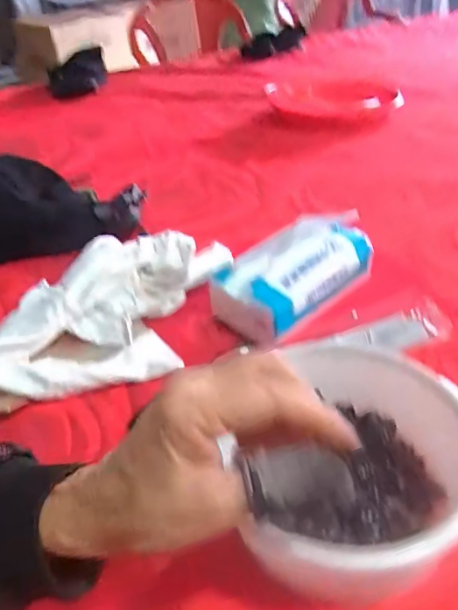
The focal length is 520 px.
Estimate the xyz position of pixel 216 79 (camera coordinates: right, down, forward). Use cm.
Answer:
(-3.5, -63.6, 145.0)

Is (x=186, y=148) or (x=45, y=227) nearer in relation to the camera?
(x=45, y=227)

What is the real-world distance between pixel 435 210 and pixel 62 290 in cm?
50.0

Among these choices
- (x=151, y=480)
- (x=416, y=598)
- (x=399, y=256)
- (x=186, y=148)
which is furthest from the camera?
(x=186, y=148)

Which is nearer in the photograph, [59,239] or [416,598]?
[416,598]

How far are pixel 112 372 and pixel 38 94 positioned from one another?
4.095 feet

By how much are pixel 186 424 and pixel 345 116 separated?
0.941 metres

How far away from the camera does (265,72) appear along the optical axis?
1405 millimetres

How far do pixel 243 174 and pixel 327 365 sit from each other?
0.523m

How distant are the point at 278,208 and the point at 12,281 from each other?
38.1 cm

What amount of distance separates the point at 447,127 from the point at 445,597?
85.4 centimetres

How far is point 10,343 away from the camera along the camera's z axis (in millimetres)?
476

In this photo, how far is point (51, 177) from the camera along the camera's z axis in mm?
718

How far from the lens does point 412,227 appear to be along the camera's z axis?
2.212 feet

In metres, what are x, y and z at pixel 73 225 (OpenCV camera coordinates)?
(-0.213, -0.109, 0.697)

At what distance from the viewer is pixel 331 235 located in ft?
1.754

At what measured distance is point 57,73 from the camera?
1.506 metres

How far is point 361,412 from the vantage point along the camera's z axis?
0.401 m

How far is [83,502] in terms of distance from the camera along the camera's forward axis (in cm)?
22.3

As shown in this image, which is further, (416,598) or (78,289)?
(78,289)

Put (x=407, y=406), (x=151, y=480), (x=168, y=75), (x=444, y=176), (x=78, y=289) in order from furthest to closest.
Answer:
(x=168, y=75)
(x=444, y=176)
(x=78, y=289)
(x=407, y=406)
(x=151, y=480)

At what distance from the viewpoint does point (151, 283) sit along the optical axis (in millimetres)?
545

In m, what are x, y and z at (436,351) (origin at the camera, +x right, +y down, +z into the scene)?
(0.186, 0.041, 0.472)
